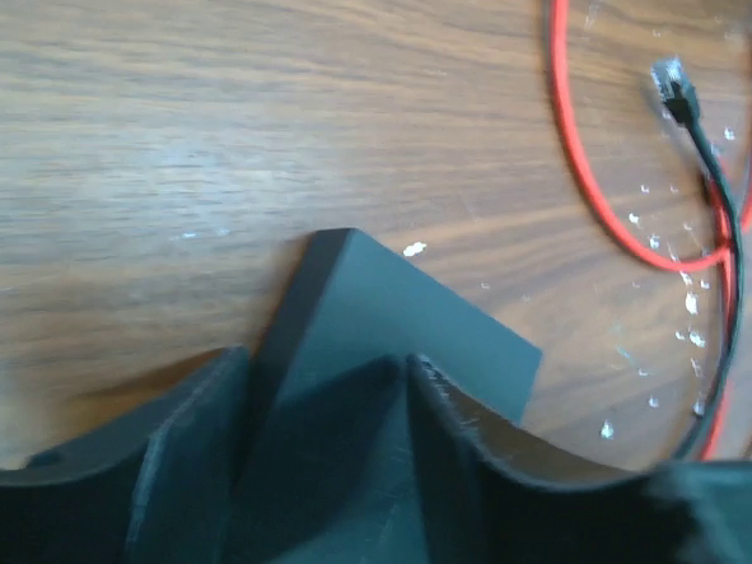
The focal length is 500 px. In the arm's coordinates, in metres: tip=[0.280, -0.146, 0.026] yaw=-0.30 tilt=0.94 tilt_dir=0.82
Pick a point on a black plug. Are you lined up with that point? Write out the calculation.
Black plug: pixel (677, 91)
Where the gripper would land if it went straight down: (325, 362)
Error right in the picture ≈ 0.221 m
Error up in the picture ≈ 0.124 m
Picture right, in the arm's axes = (cos(yaw), sin(yaw)) = (cos(-0.30), sin(-0.30)) = (0.955, -0.296)
Picture up, in the arm's axes = (-sin(yaw), cos(yaw)) = (0.296, 0.955)
Move = error right · picture right + error up · picture up = 0.221 · (0.955, -0.296) + 0.124 · (0.296, 0.955) = (0.248, 0.053) m
New position = tip + move = (0.280, -0.146) + (0.248, 0.053) = (0.528, -0.093) m
Distance to move = √(0.248² + 0.053²) = 0.254 m
Lined up (within 0.02 m)? 0.254 ≥ 0.02, so no
